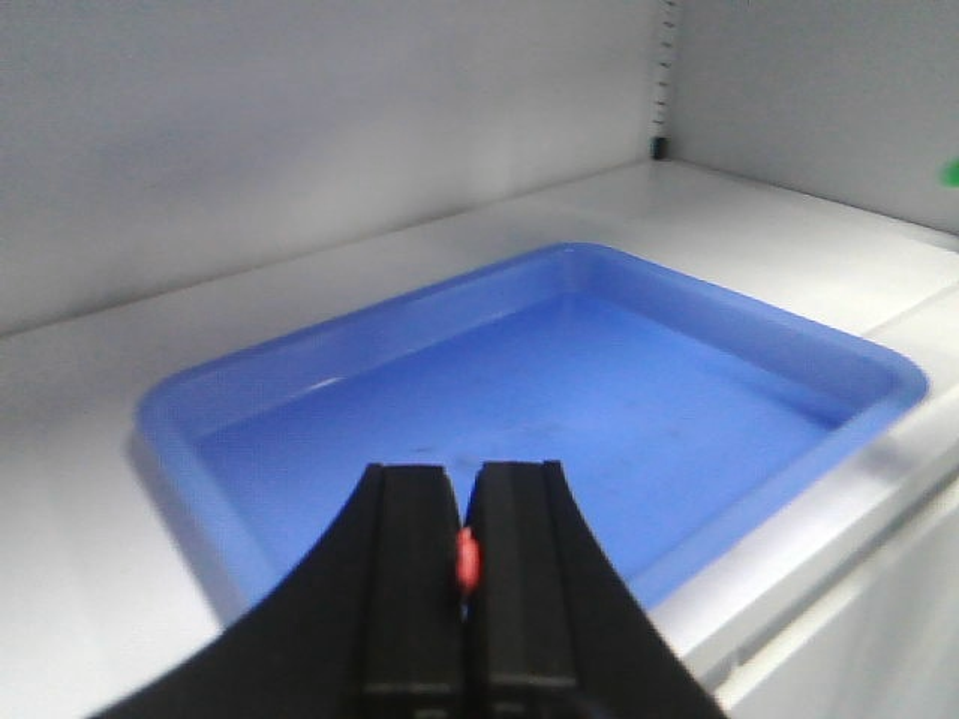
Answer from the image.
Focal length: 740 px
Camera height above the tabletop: 237 mm.
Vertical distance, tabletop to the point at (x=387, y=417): 0 mm.
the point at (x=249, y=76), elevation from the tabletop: 144 mm.
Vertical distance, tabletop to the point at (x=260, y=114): 116 mm.
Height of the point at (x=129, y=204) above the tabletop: 68 mm.
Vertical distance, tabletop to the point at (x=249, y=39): 169 mm.
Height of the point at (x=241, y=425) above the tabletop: 0 mm.
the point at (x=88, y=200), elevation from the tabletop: 76 mm.
